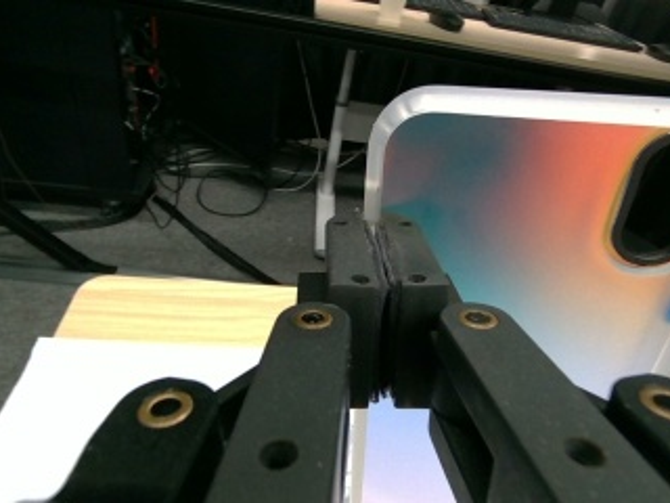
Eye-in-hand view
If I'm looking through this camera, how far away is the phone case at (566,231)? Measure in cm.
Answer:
The camera is separated from the phone case at (566,231) by 12.8 cm.
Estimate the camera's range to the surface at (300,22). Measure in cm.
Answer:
The photo places the surface at (300,22) at a depth of 88.1 cm.
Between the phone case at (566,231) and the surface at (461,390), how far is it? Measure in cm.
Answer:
As the crow flies, the surface at (461,390) to the phone case at (566,231) is 8.2 cm.
